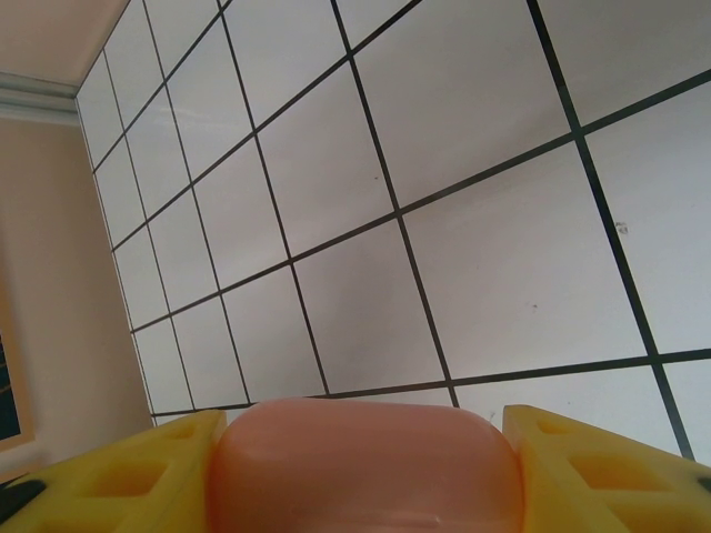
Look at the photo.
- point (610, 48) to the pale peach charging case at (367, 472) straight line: 19 cm
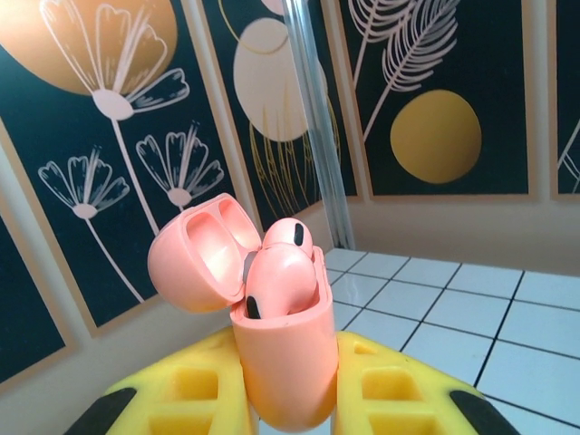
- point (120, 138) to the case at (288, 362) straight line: 55 cm
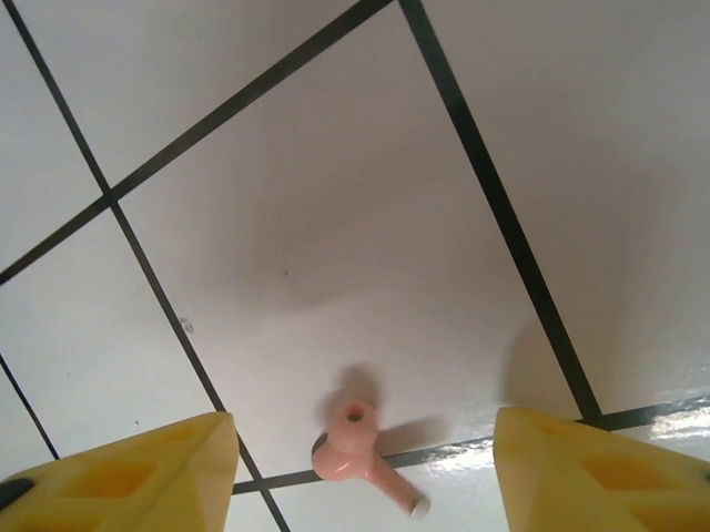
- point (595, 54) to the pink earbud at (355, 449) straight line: 10 cm
